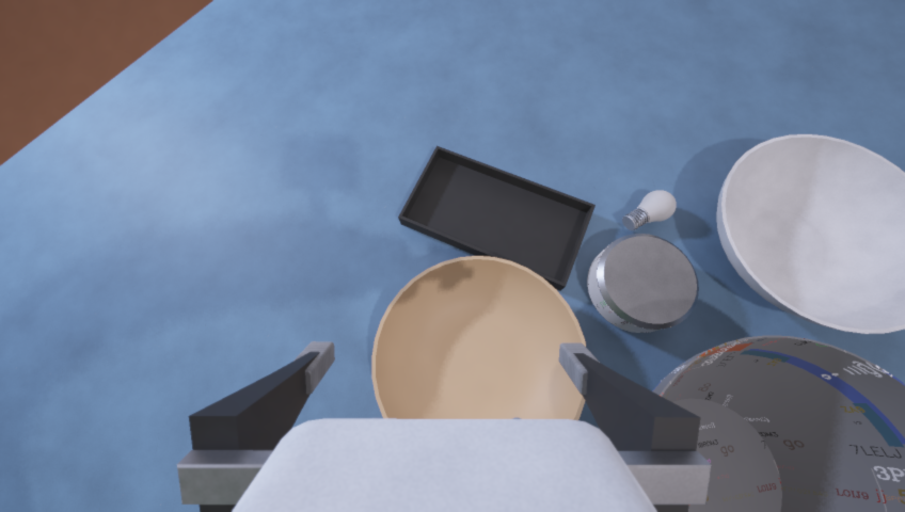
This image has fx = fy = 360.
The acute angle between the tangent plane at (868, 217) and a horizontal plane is 44°.
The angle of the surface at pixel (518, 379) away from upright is 88°.
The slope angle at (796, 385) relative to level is 66°.
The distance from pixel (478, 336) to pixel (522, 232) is 4.4 in.
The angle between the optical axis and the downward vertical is 18°.
